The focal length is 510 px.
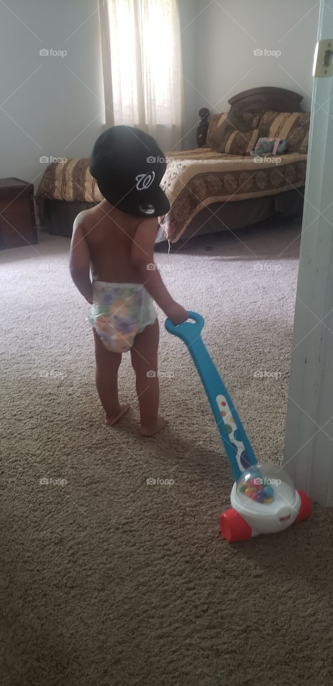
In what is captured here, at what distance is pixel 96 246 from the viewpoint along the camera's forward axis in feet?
3.98

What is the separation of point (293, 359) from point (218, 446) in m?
0.39

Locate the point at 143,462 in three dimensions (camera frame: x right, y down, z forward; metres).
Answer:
(-0.06, 0.30, 1.27)

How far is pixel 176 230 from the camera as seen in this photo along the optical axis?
10.2ft

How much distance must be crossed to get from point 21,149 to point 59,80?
64cm

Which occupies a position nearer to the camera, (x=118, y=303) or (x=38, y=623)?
(x=38, y=623)

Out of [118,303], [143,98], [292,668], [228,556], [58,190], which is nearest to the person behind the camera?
[292,668]

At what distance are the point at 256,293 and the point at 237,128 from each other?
8.26 ft

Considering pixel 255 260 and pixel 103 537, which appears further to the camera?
pixel 255 260

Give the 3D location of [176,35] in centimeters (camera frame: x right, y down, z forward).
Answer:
(10, -282, 468)

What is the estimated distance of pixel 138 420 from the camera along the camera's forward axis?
1.45 metres

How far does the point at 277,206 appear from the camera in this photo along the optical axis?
11.8 feet

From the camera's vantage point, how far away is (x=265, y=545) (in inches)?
39.6

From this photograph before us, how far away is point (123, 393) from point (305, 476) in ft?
2.24

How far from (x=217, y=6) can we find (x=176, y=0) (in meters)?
0.39

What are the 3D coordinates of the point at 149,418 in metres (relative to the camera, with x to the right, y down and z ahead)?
(-0.05, 0.20, 1.37)

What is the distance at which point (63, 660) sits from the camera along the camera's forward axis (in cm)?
79

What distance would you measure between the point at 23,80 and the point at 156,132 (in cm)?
138

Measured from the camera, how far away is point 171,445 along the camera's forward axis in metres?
1.34

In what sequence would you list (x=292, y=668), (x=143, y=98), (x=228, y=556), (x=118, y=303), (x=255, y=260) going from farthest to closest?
(x=143, y=98) > (x=255, y=260) > (x=118, y=303) > (x=228, y=556) > (x=292, y=668)

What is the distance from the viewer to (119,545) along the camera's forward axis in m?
1.01

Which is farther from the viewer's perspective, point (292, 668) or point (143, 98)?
point (143, 98)

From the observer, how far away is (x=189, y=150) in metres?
4.68
